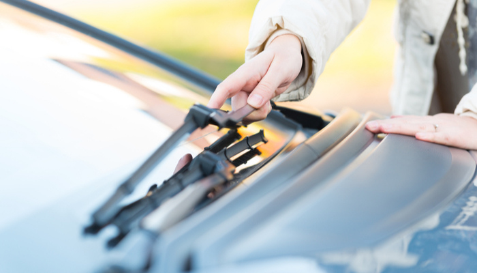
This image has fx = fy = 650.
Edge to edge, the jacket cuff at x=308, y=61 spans 12.0 centimeters.
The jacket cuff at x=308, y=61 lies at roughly 94.3 centimeters from the camera.
